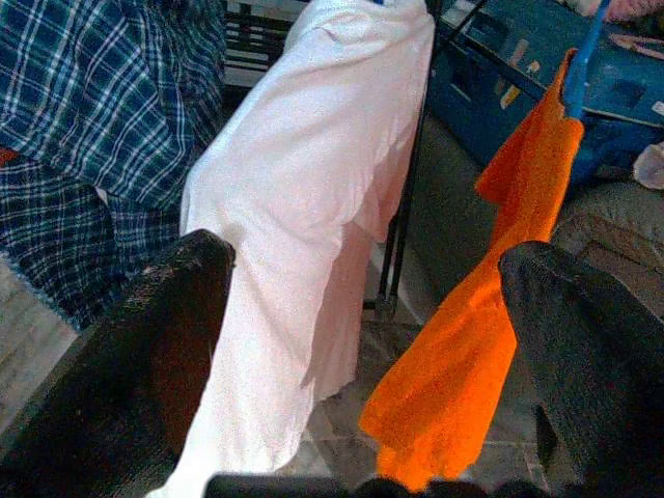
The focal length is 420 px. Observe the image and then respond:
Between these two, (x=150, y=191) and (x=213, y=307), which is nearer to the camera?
(x=213, y=307)

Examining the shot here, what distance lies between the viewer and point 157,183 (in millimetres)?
294

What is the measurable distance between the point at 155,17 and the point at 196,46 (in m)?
0.06

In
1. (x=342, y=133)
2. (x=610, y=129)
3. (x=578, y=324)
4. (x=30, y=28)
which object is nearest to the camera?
(x=578, y=324)

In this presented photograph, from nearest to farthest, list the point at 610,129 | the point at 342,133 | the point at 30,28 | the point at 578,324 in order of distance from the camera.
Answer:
the point at 578,324
the point at 30,28
the point at 342,133
the point at 610,129

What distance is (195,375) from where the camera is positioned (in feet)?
0.26

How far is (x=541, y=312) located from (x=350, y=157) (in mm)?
292

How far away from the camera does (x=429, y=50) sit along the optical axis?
1.368ft

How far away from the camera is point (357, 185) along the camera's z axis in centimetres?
38.7

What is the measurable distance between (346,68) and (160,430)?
0.30 metres

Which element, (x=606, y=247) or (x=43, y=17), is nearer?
(x=43, y=17)

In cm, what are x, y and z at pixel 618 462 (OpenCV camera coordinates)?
(4.3, 3.3, 6.4)

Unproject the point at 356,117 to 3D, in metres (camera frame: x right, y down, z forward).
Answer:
(0.018, -0.105, 0.347)

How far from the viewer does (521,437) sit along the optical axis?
89.1 cm

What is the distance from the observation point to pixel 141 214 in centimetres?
32.3

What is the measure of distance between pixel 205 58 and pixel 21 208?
0.18 meters

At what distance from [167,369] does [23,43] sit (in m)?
0.26

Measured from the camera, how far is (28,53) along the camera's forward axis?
23.4 centimetres

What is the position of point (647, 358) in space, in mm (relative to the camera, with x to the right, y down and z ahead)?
(46, 17, 61)

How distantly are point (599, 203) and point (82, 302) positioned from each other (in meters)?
0.72

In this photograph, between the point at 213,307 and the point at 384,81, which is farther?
the point at 384,81

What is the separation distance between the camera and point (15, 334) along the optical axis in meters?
0.82

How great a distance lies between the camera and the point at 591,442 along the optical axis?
6.9 centimetres
